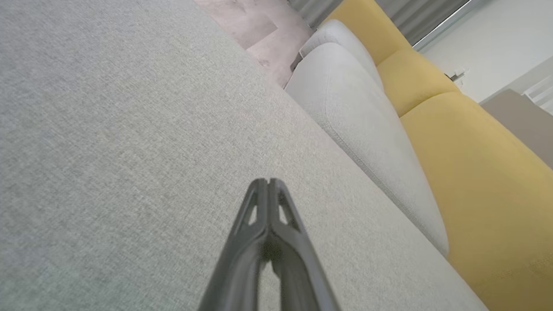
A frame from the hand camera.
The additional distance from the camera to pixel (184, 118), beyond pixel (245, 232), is 138 millimetres.
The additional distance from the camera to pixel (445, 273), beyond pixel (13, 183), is 329 millimetres.
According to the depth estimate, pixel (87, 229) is 129 millimetres from the camera.
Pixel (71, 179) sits 136 millimetres from the camera.
